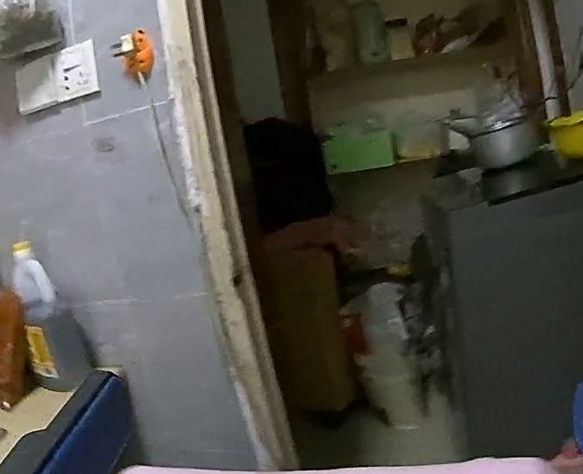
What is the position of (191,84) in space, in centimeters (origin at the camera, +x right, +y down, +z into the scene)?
(-15.2, -22.5, 75.5)

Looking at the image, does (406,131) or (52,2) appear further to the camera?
(406,131)

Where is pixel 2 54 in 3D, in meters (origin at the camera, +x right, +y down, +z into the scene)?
(-0.478, -0.289, 0.728)

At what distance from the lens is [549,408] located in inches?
43.76

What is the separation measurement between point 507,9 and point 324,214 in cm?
102.5

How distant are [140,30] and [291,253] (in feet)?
3.45

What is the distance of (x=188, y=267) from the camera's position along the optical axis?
2.663ft

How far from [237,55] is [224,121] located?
48.83 inches

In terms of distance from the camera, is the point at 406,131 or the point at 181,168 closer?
the point at 181,168

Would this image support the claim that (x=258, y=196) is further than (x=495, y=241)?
Yes

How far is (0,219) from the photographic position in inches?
34.35

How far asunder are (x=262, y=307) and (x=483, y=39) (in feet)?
4.80

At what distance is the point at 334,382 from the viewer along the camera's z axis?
5.729ft

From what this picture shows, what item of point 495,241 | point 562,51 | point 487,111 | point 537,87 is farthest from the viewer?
point 487,111

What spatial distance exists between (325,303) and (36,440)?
162.6 cm

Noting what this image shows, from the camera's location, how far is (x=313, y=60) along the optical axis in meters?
1.93

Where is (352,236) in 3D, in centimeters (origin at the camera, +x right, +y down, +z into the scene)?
(22.1, -0.3, 190.0)

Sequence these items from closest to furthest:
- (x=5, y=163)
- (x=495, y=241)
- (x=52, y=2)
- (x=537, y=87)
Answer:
(x=52, y=2) < (x=5, y=163) < (x=495, y=241) < (x=537, y=87)

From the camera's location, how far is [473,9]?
1.81m

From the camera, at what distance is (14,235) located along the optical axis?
2.864 ft

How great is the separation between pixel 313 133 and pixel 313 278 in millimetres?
566

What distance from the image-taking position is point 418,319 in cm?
177.1

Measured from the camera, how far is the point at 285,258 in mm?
1691
